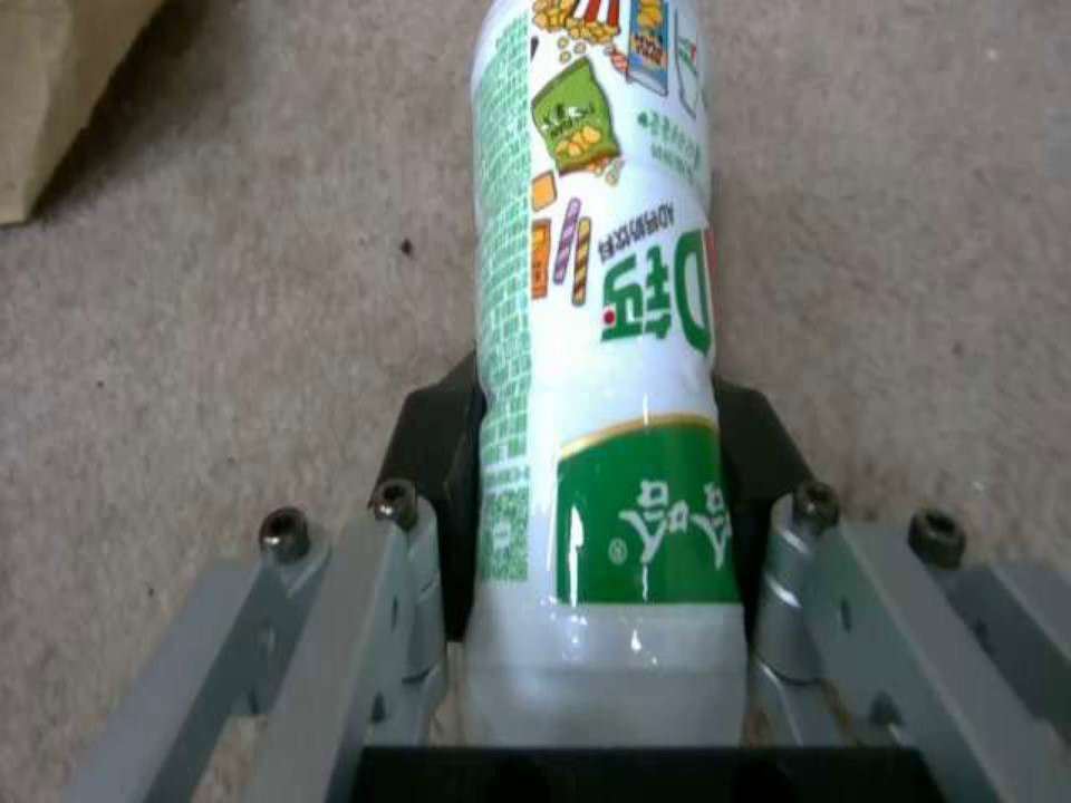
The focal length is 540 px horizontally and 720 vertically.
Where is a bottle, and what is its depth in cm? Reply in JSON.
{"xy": [604, 278], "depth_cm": 9.5}
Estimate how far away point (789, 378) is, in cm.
13.3
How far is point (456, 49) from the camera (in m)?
0.157
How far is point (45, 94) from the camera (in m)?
0.129
